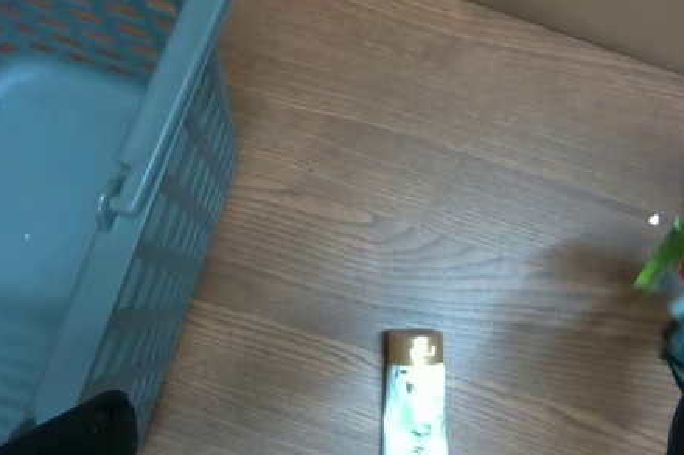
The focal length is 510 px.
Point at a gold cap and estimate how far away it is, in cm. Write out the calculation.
Pixel: (412, 343)
Endpoints: (389, 347), (442, 347)
Span in pixels = 442 - 389 = 53 px
Actual span ~ 4.6 cm
Depth = focal length * actual span / span in pixels = 510 * 4.6 / 53 = 44.3 cm
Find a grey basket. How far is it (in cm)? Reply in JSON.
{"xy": [67, 132], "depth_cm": 45.8}
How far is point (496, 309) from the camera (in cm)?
48.4
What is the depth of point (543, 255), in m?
0.498
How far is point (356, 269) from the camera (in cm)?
47.2
